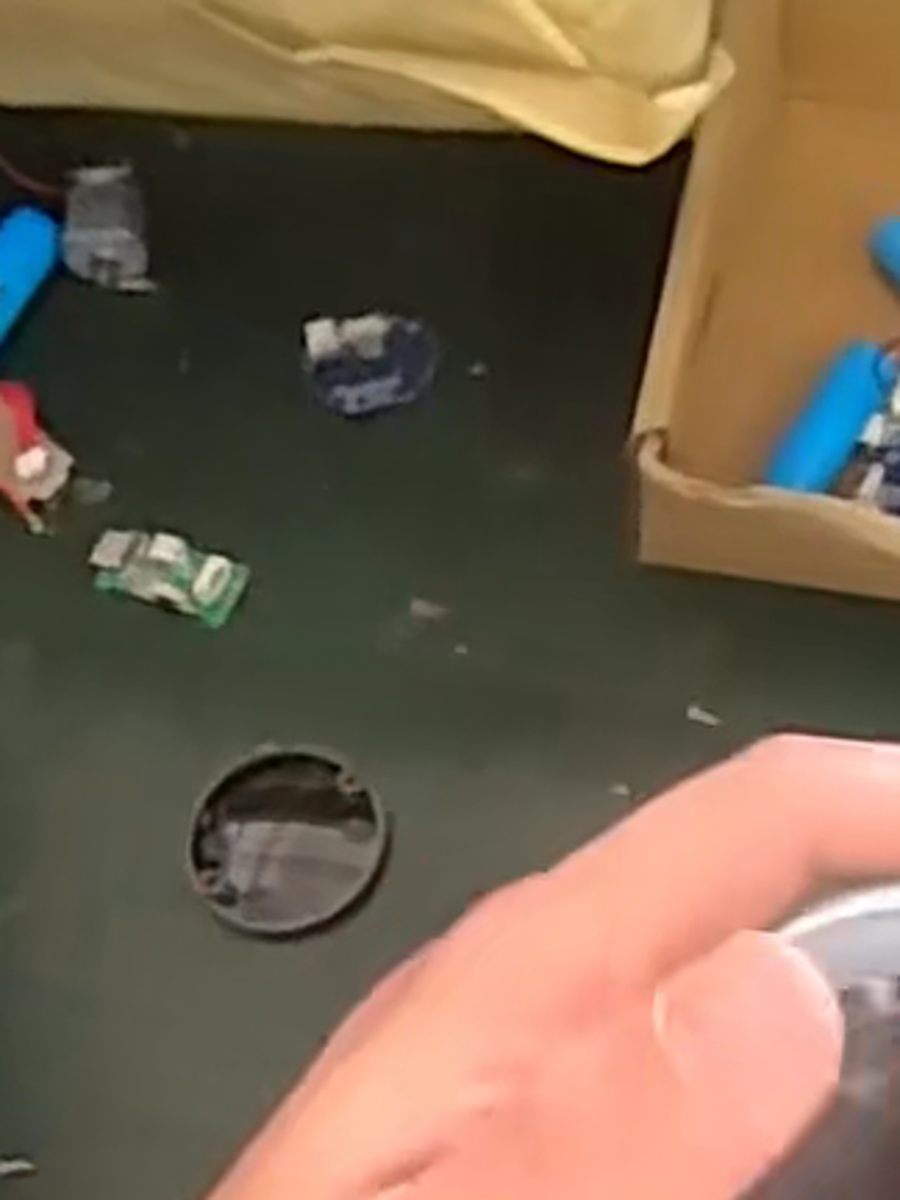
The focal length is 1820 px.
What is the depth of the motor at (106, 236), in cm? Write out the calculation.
Edge pixels: (108, 163), (108, 291)
Real size ≈ 2.9 cm
Size in pixels = 291 − 163 = 128 px
Distance from the camera = focal length × real size / size in pixels = 1820 × 2.9 / 128 = 41.2 cm
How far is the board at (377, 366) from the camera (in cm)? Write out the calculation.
Edge pixels: (303, 364), (437, 364)
Real size ≈ 3.0 cm
Size in pixels = 437 − 303 = 134 px
Distance from the camera = focal length × real size / size in pixels = 1820 × 3.0 / 134 = 40.7 cm
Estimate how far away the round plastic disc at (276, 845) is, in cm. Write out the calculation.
Edge pixels: (187, 845), (390, 845)
Real size ≈ 4.0 cm
Size in pixels = 390 − 187 = 203 px
Distance from the camera = focal length × real size / size in pixels = 1820 × 4.0 / 203 = 35.9 cm
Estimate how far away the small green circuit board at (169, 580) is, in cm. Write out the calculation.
Edge pixels: (92, 547), (243, 597)
Real size ≈ 3.3 cm
Size in pixels = √((243 − 92)² + (597 − 547)²) = 159 px
Distance from the camera = focal length × real size / size in pixels = 1820 × 3.3 / 159 = 37.8 cm
